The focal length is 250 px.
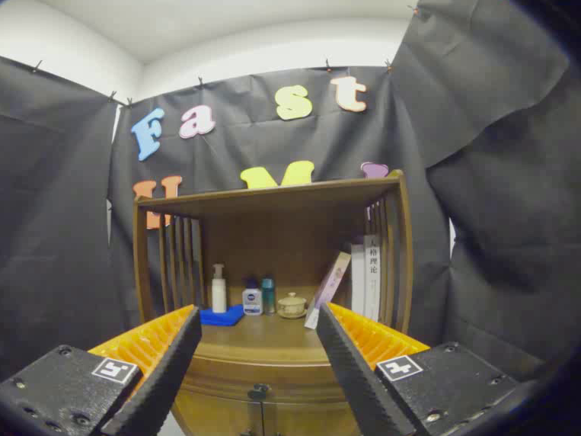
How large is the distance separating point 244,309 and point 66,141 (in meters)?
1.364

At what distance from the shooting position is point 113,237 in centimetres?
110.2

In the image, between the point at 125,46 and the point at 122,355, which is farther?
the point at 125,46

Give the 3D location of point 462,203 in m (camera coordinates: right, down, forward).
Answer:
(0.704, -0.060, 0.807)

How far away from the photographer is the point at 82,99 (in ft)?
3.043

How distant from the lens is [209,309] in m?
0.714

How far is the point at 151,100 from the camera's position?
1332mm

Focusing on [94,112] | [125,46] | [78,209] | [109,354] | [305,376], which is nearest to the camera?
[109,354]

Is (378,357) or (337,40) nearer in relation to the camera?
(378,357)

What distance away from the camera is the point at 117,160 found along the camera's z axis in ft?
3.868

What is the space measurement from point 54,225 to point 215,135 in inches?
41.06

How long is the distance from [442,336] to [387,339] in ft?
3.581

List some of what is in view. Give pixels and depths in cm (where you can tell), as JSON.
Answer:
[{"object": "blue cloth", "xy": [221, 317], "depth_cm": 62.3}, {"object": "pump bottle", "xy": [218, 287], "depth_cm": 71.9}, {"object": "dark knob", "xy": [260, 392]}, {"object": "lidded jar", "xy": [292, 306], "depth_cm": 66.6}, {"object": "wooden cabinet", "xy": [265, 359], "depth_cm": 41.5}]

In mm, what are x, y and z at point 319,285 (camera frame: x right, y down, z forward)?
(94, 240, 735)

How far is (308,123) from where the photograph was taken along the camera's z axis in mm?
1200

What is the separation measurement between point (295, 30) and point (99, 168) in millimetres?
2253

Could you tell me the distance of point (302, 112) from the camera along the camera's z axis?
1.218 metres

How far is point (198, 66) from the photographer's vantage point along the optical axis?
1815mm
